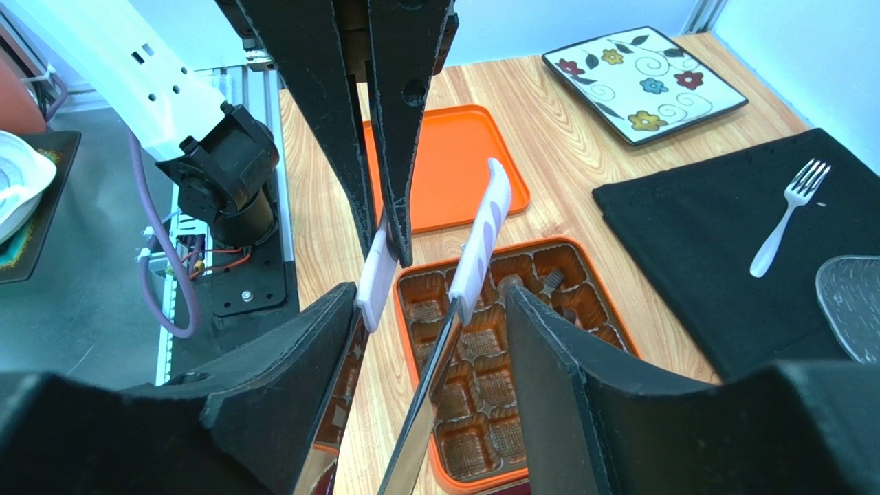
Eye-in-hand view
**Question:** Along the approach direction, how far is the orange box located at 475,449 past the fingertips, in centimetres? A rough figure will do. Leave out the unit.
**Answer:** 2

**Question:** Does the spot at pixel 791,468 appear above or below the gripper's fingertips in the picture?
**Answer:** below

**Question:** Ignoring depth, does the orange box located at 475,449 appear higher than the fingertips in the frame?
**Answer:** no

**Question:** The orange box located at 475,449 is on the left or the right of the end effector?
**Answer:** right

